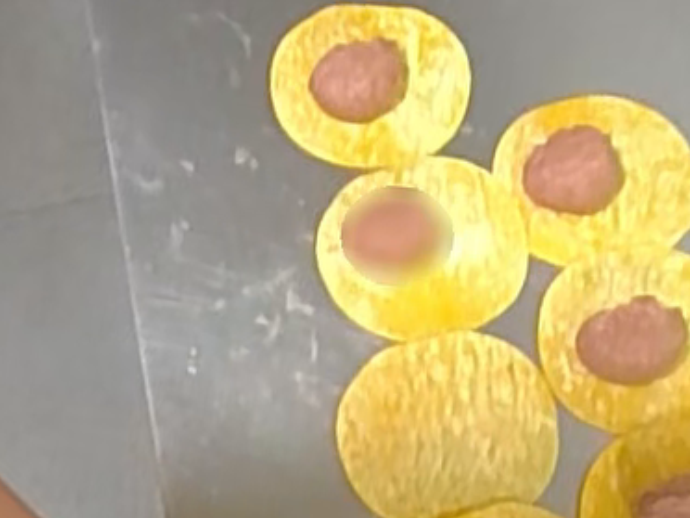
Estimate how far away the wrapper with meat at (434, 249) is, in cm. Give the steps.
Opposite edges: (314, 248), (528, 248)
Actual span ≈ 8.8 cm
Apparent span = 528 - 314 = 214 px
Focal length ≈ 1220 px
Depth = focal length · actual span / apparent span = 1220 · 8.8 / 214 = 50.2 cm
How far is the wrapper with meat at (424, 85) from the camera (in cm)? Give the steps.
Opposite edges: (268, 87), (471, 87)
Actual span ≈ 8.7 cm
Apparent span = 471 - 268 = 203 px
Depth = focal length · actual span / apparent span = 1220 · 8.7 / 203 = 52.3 cm
